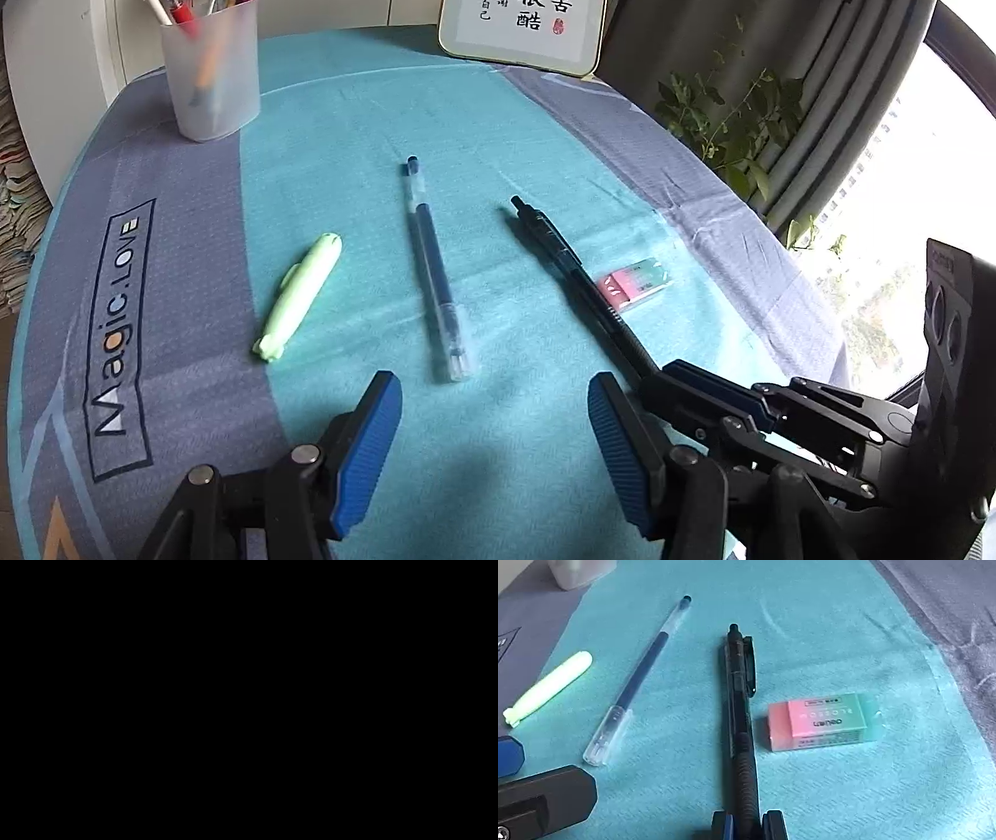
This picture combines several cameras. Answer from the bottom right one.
(1) Camera distance of the green highlighter at (549, 687) in inches?
Solution: 8in.
(2) Find the distance between the pink-green eraser at (824, 718) and the camera. [inches]
Solution: 6in.
(3) With the gripper opened to 1.5in, will the pink-green eraser at (824, 718) fit between the fingers? Write 1 for yes and 0 for no.
Solution: 1
